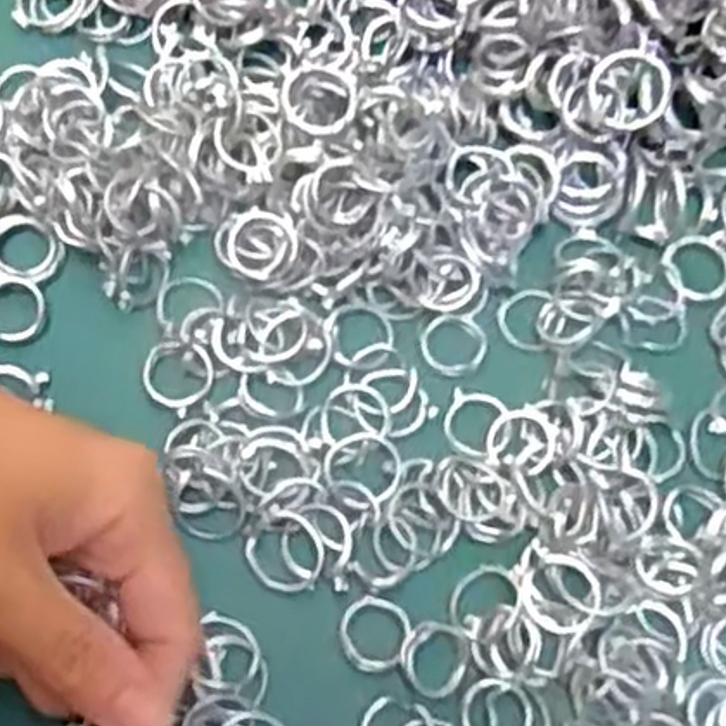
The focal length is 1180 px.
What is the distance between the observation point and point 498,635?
0.33 m

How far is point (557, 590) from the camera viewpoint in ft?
1.12

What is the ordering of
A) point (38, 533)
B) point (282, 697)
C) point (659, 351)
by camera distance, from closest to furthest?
1. point (38, 533)
2. point (282, 697)
3. point (659, 351)

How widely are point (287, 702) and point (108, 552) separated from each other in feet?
0.28

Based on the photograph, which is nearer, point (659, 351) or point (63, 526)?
point (63, 526)

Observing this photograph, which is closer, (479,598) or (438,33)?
(479,598)

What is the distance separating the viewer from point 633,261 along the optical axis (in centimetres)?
38.8

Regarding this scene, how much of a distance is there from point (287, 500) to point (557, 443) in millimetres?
82

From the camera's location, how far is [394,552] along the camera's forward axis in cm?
33.7

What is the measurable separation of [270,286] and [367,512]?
0.248 ft

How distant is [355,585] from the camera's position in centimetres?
33.5

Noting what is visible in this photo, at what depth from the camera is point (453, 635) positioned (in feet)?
1.09

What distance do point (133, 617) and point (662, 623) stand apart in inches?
6.21

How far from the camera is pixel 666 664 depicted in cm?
33.6

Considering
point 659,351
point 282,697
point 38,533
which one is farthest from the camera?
point 659,351

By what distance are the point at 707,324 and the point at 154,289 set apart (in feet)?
0.57

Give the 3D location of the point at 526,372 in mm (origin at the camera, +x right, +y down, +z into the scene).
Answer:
(50, 3, 370)

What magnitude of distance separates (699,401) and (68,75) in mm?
225

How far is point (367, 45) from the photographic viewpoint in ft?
1.31

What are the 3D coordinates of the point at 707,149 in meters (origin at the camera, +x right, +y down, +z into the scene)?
(0.114, -0.071, 0.406)

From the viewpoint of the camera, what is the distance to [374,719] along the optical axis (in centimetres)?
32.5

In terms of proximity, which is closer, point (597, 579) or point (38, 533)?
point (38, 533)

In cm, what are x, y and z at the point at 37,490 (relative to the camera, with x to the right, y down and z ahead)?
(-7.0, 2.8, 24.8)
